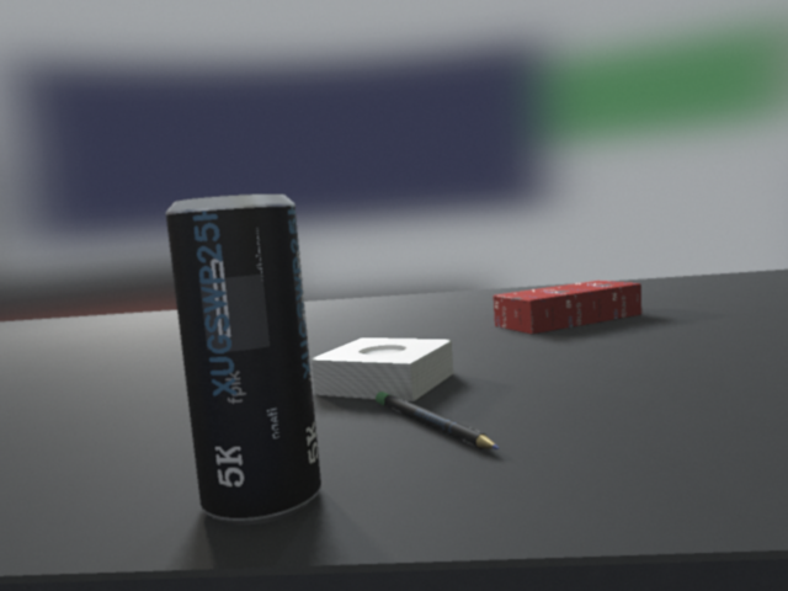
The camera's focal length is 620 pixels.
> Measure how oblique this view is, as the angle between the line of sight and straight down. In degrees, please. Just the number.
83
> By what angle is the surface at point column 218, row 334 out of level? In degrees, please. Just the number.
90
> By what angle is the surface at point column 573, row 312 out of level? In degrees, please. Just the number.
90
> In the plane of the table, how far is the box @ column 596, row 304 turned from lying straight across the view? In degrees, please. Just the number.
25
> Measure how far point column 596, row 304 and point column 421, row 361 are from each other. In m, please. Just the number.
0.284
